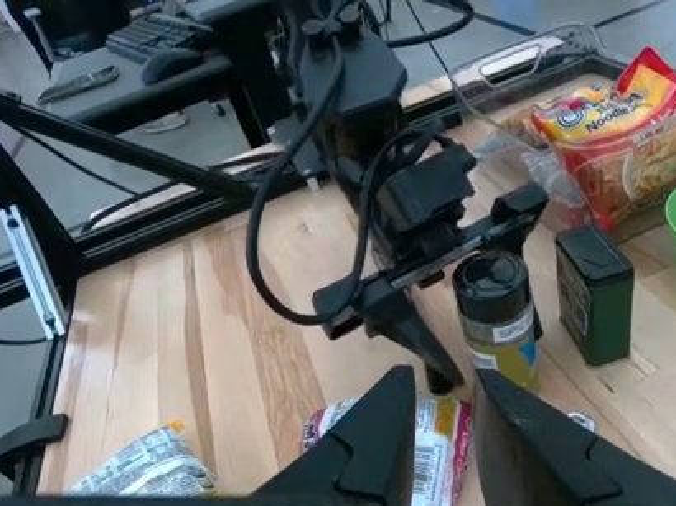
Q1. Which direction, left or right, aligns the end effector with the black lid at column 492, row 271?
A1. right

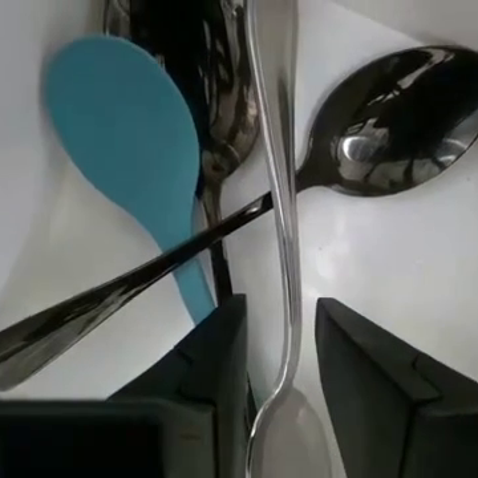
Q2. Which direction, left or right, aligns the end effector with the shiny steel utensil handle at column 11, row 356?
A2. left

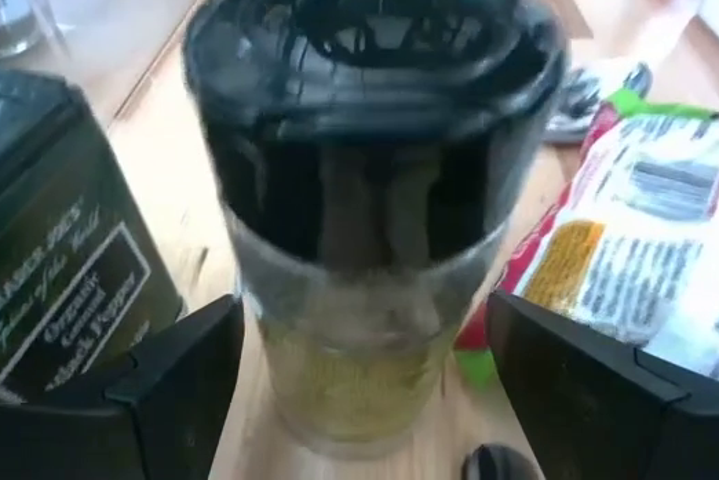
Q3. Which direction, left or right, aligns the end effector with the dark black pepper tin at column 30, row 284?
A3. left

